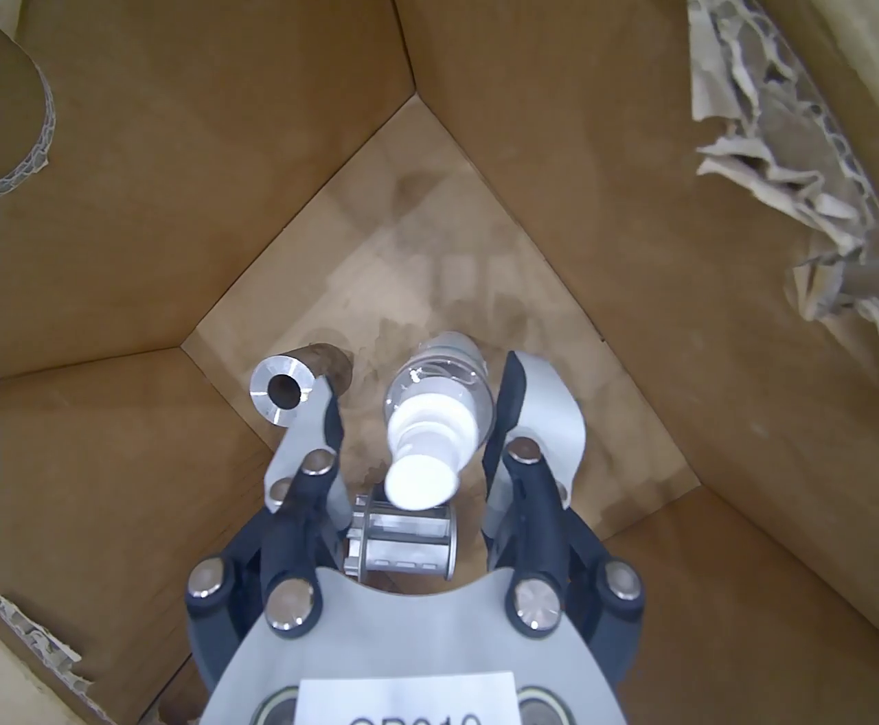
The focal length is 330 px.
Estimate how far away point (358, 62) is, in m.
0.126
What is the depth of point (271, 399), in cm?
16.9
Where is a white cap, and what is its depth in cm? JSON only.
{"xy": [431, 431], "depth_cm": 9.0}
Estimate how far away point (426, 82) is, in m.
0.145
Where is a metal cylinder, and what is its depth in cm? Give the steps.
Location: (282, 381)
Edge pixels: (255, 405), (343, 352)
Apparent size = sqrt((343 - 255)^2 + (405 - 352)^2) = 103 px
Real size ≈ 5.7 cm
Distance from the camera = focal length * real size / apparent size = 330 * 5.7 / 103 = 18.3 cm
